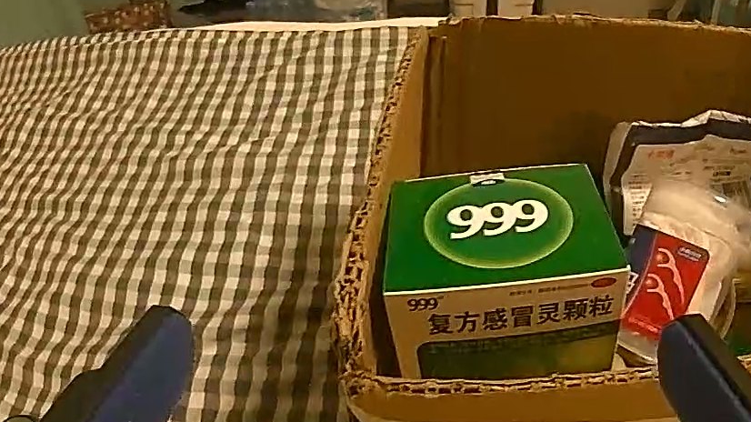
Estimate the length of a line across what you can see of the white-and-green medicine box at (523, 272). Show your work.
Physical size ≈ 8.8 cm
Edge pixels: (383, 284), (626, 264)
Size in the image = √((626 − 383)² + (284 − 264)²) = 244 px
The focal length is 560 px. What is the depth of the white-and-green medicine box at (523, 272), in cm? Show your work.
Depth = focal length × physical size / size in the image = 560 × 8.8 / 244 = 20.2 cm
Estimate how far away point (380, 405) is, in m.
0.16
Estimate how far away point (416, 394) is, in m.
0.16
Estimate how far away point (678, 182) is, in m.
0.32
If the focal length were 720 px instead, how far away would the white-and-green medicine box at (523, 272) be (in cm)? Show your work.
Depth = focal length × physical size / size in the image = 720 × 8.8 / 244 = 26.0 cm
